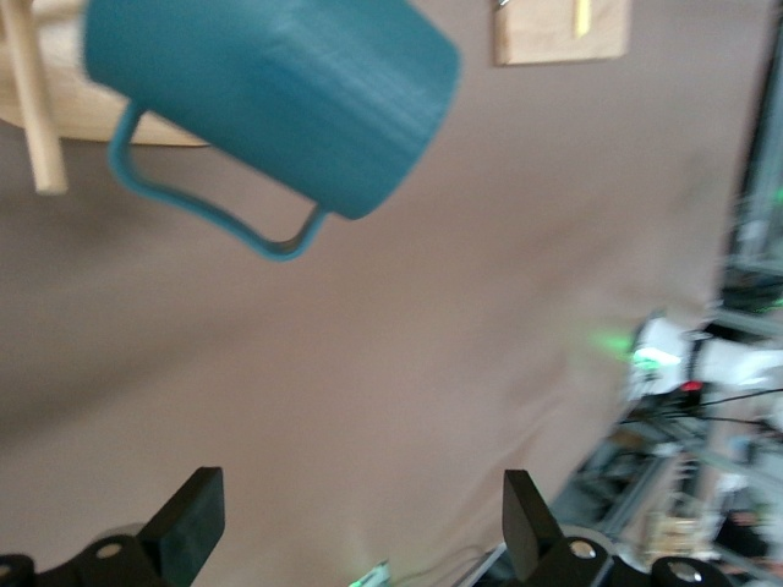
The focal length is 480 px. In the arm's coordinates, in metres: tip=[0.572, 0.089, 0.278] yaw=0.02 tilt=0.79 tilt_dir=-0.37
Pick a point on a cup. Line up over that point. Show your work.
Cup: at (269, 104)
Spot straight below the gripper: (128, 289)
Error right in the image ≈ -0.002 m
Error up in the image ≈ 0.122 m
Image right, in the arm's axes = (cos(yaw), sin(yaw)) = (cos(0.02), sin(0.02)) = (1.000, 0.020)
Image up, in the arm's axes = (-sin(yaw), cos(yaw)) = (-0.020, 1.000)
Move = error right × image right + error up × image up = -0.002 × (1.000, 0.020) + 0.122 × (-0.020, 1.000) = (-0.004, 0.122) m
Goal = tip + move = (0.572, 0.089) + (-0.004, 0.122) = (0.568, 0.211) m
Length of the move = √((-0.004)² + 0.122²) = 0.122 m
Lined up before moving (within 0.02 m)? 0.122 ≥ 0.02, so no
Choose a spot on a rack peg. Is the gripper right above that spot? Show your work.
Rack peg: at (32, 110)
Spot straight below the gripper: (128, 289)
Error right in the image ≈ -0.031 m
Error up in the image ≈ 0.126 m
Image right, in the arm's axes = (cos(yaw), sin(yaw)) = (cos(0.02), sin(0.02)) = (1.000, 0.020)
Image up, in the arm's axes = (-sin(yaw), cos(yaw)) = (-0.020, 1.000)
Move = error right × image right + error up × image up = -0.031 × (1.000, 0.020) + 0.126 × (-0.020, 1.000) = (-0.034, 0.125) m
Goal = tip + move = (0.572, 0.089) + (-0.034, 0.125) = (0.538, 0.214) m
Length of the move = √((-0.034)² + 0.125²) = 0.130 m
Lined up (within 0.02 m)? 0.130 ≥ 0.02, so no
